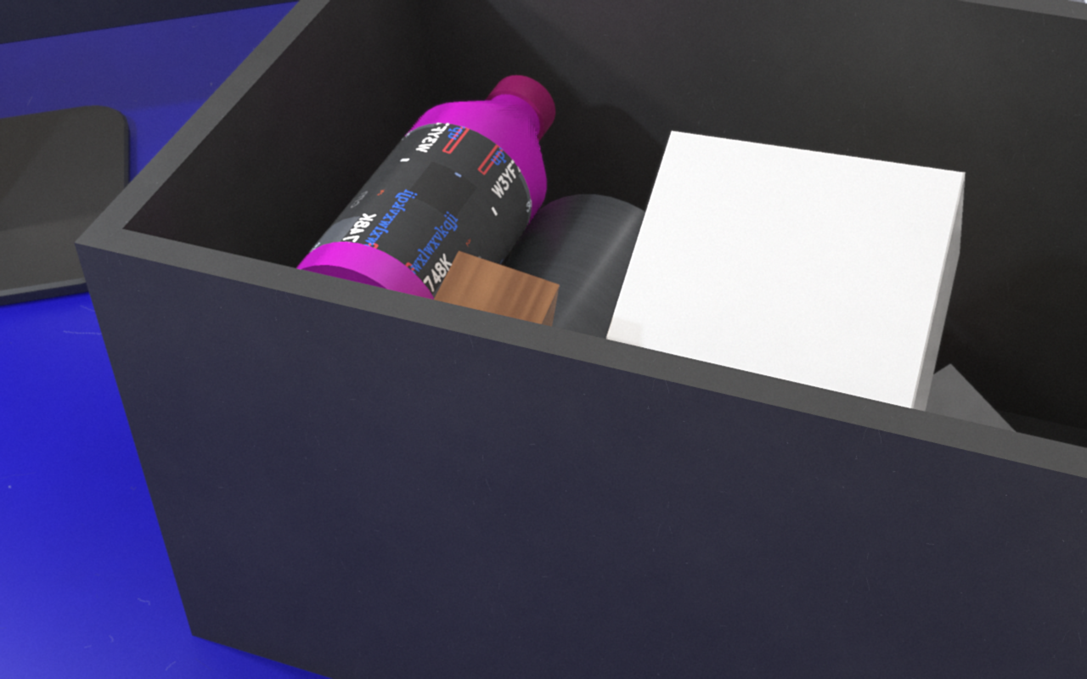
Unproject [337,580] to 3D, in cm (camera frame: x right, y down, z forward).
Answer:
(-8.2, 9.6, 73.1)

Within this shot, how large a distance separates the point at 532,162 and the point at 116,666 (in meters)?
0.281

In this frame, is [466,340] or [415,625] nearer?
[466,340]

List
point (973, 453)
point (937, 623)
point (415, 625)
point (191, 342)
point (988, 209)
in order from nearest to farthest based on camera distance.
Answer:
point (973, 453), point (937, 623), point (191, 342), point (415, 625), point (988, 209)

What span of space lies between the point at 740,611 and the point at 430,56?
34.2 cm

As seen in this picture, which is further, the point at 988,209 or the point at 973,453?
the point at 988,209

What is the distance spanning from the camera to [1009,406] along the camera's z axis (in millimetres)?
866

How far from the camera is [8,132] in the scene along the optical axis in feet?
3.563

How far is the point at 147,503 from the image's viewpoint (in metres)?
0.865

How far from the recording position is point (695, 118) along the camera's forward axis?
2.720ft

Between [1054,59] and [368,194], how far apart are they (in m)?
0.280

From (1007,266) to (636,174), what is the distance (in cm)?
17.5

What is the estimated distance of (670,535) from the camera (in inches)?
24.90

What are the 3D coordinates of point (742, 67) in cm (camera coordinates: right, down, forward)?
(8.7, -11.8, 80.1)

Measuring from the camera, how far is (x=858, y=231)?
0.692 metres

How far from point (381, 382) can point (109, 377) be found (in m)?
0.336

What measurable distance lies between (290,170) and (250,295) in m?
0.143

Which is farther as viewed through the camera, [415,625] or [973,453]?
[415,625]

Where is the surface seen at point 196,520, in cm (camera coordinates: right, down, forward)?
(-14.0, 7.3, 74.3)

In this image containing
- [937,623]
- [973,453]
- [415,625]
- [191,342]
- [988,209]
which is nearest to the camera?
[973,453]

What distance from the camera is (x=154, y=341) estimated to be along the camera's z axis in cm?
67.6

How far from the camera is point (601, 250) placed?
2.453 ft

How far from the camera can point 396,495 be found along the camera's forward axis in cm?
67.9
